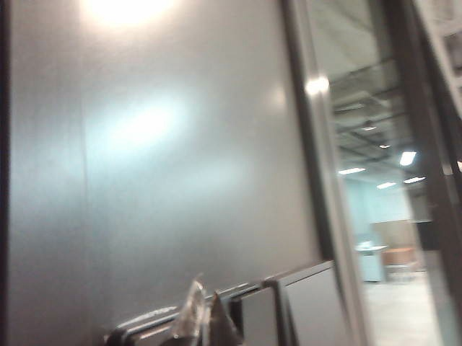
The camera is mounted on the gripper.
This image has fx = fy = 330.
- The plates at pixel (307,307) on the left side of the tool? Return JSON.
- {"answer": false}
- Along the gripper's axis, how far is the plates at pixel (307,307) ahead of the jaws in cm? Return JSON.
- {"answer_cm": 7.2}
